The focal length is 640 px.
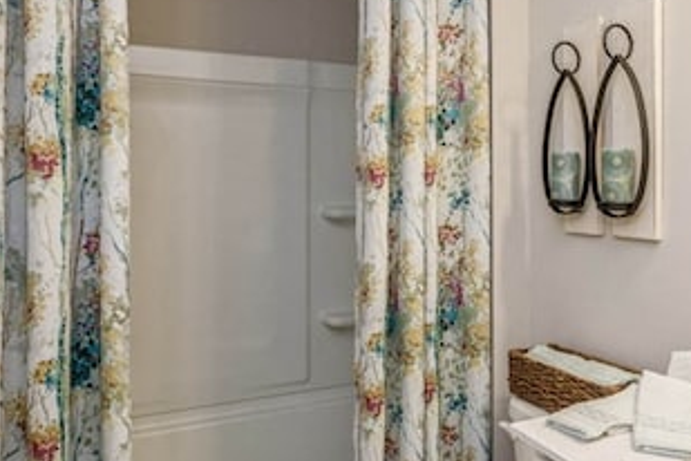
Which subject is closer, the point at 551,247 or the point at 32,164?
the point at 32,164

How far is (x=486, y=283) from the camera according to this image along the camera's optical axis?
1.96 m

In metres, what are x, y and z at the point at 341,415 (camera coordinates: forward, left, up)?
(2.84, 0.00, -0.79)

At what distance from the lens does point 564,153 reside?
5.84ft

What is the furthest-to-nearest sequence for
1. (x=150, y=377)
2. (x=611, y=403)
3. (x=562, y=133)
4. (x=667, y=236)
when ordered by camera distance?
(x=150, y=377) > (x=562, y=133) > (x=667, y=236) > (x=611, y=403)

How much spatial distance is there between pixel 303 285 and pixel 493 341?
1.02 m

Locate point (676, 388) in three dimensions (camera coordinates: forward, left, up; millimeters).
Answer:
(1174, -645, -307)

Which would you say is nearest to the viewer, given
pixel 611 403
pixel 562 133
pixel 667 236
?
pixel 611 403

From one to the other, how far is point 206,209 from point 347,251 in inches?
23.9

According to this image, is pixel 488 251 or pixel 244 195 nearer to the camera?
pixel 488 251

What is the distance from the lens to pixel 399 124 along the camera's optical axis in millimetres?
1875

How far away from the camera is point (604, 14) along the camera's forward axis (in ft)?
5.43

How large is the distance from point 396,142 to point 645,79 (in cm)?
72

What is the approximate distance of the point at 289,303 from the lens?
2774 millimetres

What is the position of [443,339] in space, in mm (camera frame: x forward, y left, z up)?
(2012, -323, -340)

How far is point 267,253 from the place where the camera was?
275cm

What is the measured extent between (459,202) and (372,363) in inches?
22.0

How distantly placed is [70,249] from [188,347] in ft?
3.54

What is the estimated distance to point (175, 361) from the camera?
8.68ft

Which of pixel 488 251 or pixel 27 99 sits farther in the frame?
pixel 488 251

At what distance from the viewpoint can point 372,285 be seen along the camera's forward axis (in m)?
1.85

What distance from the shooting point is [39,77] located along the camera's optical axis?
1.56 meters

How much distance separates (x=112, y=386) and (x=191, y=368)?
1.00 m
